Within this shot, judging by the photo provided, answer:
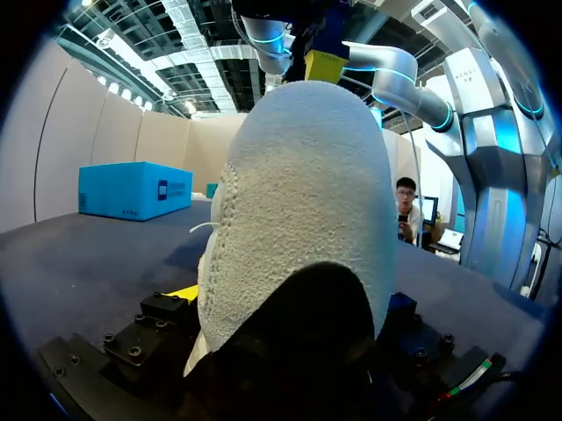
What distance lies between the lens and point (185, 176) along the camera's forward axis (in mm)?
613

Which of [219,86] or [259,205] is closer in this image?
[259,205]

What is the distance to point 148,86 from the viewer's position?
348.0 centimetres

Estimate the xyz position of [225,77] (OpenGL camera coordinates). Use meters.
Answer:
(-1.490, 3.758, -3.909)

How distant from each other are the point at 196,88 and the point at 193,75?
622 millimetres

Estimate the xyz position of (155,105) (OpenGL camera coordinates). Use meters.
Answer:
(-4.078, 3.597, -4.315)

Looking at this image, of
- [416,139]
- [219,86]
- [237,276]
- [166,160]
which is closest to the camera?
[237,276]

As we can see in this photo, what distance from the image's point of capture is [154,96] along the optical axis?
4016mm

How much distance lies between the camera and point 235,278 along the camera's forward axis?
2.48 inches

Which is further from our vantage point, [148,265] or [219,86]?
[219,86]

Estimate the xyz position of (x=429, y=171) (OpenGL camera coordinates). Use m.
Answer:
(2.419, 0.698, -2.210)

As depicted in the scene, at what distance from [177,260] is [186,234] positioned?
0.414ft

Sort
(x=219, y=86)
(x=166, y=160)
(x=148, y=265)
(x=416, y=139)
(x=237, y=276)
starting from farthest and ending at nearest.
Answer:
(x=219, y=86), (x=416, y=139), (x=166, y=160), (x=148, y=265), (x=237, y=276)

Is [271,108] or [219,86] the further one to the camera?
[219,86]

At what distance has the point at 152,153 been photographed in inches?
79.85

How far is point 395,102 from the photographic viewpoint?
14.14 inches

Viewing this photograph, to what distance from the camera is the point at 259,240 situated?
0.06m

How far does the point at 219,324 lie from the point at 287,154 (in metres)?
0.07

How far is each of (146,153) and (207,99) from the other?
4.05 metres

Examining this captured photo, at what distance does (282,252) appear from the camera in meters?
0.06

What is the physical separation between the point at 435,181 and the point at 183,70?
6237 mm

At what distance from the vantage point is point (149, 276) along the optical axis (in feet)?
0.47
